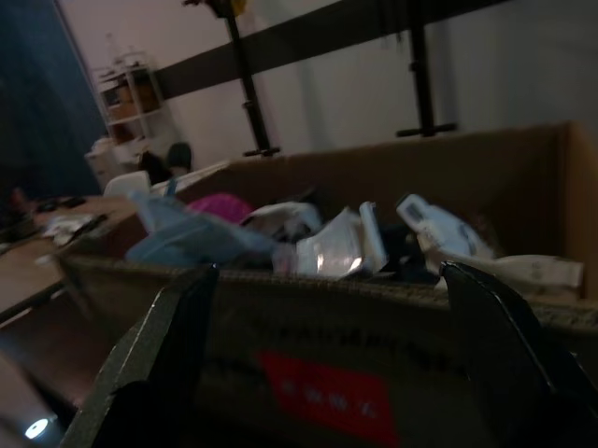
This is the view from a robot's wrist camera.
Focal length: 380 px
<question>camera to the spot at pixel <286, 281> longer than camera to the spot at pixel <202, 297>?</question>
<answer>yes</answer>
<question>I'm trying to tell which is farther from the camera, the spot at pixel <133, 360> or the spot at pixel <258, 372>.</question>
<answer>spot at pixel <258, 372></answer>
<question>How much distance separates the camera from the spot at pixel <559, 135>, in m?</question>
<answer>0.268</answer>
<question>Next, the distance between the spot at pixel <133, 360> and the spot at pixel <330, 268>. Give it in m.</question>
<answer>0.218</answer>
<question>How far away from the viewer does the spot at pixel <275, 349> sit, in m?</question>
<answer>0.190</answer>
